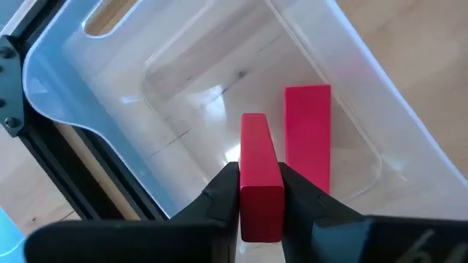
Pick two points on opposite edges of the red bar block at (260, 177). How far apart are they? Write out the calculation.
Real size ~ 1.5 cm
Opposite edges: (240, 177), (281, 177)
Size in pixels = 281 - 240 = 41 px
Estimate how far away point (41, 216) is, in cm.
25.3
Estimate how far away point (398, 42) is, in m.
0.15
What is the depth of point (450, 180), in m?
0.16
